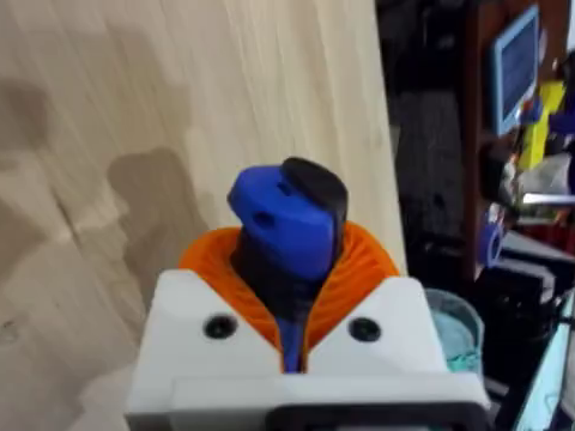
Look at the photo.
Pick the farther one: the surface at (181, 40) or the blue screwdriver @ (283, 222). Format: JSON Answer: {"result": "surface at (181, 40)"}
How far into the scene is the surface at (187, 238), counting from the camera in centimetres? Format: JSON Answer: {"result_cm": 26.3}
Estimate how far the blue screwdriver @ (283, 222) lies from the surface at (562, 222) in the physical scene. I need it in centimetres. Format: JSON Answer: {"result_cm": 121.1}
